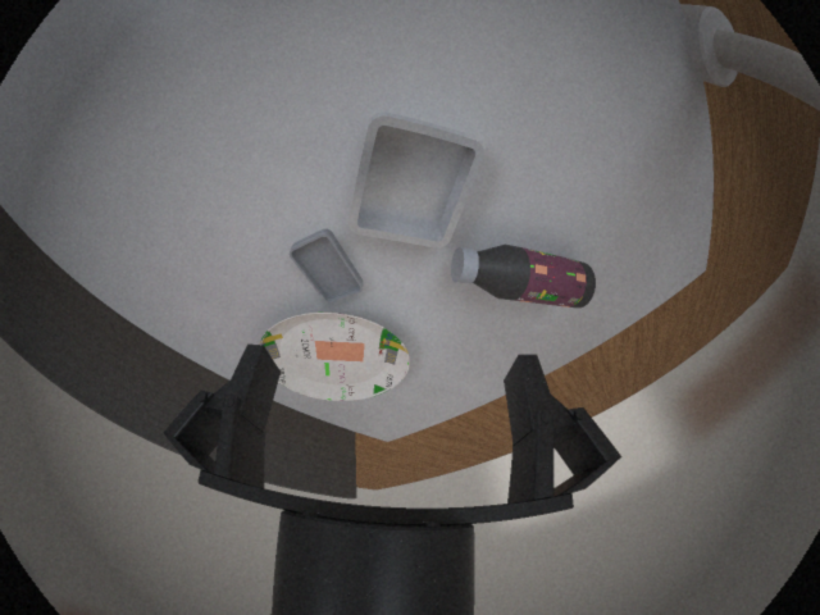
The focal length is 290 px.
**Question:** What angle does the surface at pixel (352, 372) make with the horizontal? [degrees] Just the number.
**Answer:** 0

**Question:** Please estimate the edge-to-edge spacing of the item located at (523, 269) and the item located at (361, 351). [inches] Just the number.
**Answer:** 3.6

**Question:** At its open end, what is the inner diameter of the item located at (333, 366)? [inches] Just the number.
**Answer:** 7.2

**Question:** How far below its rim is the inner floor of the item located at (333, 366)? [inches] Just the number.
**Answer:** 0.5

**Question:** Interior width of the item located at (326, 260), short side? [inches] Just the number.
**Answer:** 1.5

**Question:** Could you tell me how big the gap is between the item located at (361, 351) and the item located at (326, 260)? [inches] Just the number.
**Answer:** 0.4

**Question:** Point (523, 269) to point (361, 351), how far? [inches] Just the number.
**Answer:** 8.3

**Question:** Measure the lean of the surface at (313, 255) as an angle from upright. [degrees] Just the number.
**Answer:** 90

